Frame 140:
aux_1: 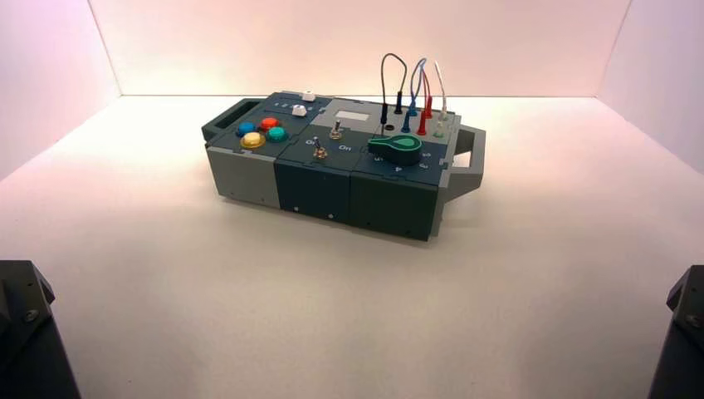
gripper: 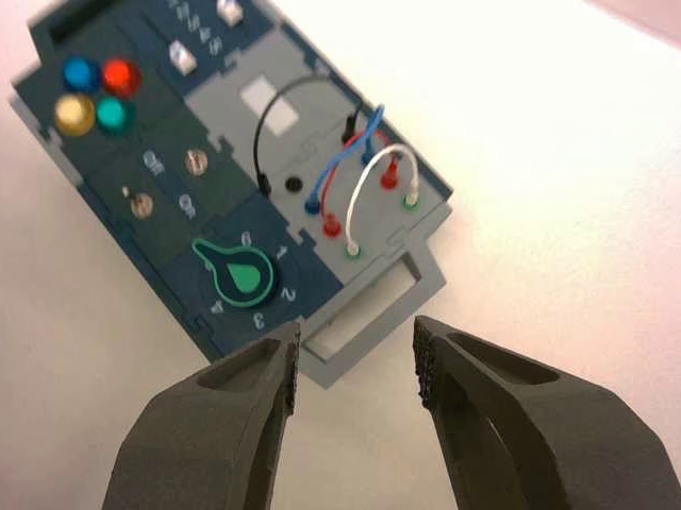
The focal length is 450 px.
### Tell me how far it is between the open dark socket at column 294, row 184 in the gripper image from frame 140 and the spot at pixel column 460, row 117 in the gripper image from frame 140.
19 centimetres

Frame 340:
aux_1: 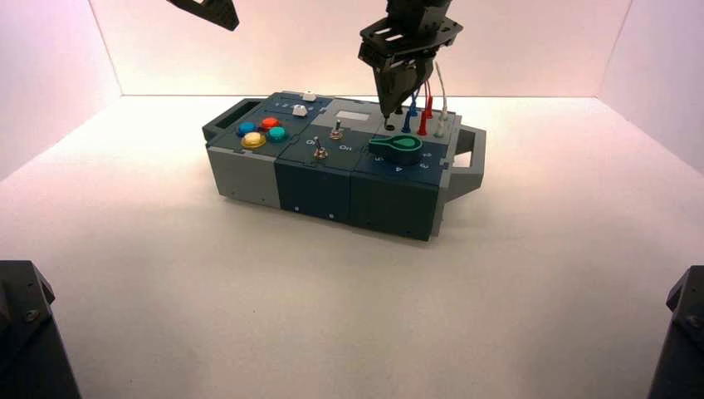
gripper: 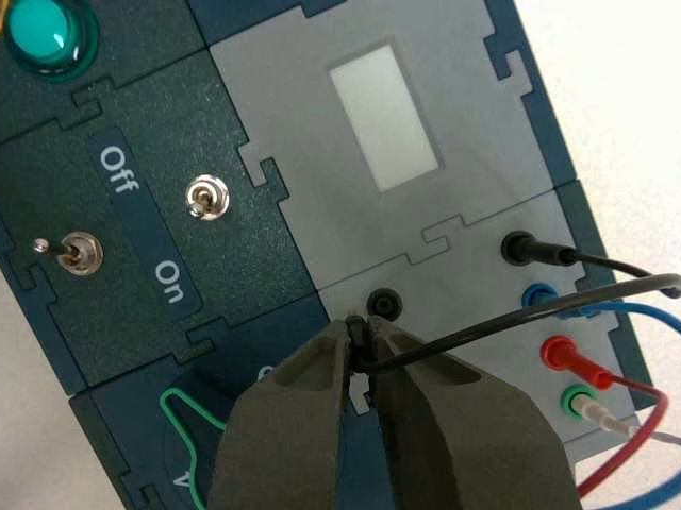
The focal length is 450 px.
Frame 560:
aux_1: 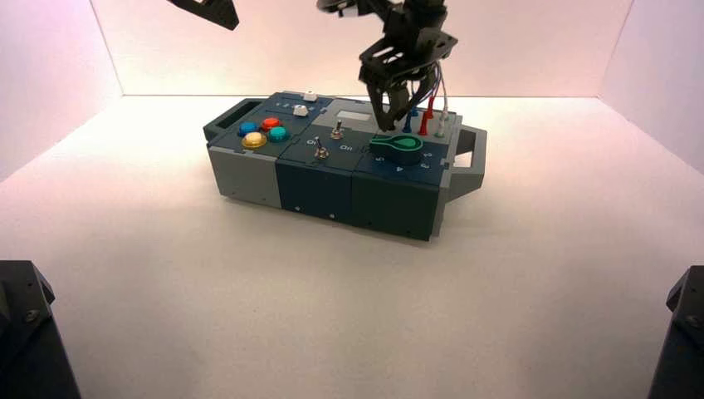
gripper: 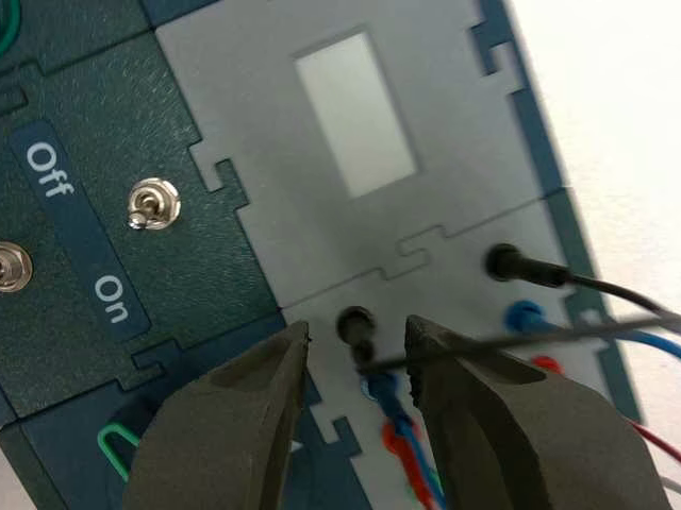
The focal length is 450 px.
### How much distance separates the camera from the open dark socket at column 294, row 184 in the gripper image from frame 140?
34 centimetres

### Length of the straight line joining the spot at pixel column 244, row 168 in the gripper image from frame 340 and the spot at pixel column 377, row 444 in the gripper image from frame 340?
12 centimetres

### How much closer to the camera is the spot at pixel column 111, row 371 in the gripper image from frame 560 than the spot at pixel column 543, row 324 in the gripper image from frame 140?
25 centimetres

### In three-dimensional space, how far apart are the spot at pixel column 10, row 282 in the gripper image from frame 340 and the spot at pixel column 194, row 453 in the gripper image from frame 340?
10 centimetres

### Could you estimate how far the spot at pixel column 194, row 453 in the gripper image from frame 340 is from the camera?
16 centimetres

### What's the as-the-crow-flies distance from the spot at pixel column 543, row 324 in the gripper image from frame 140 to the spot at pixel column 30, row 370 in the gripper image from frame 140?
47 centimetres

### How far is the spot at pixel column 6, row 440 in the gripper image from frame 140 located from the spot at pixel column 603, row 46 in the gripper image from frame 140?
68 centimetres

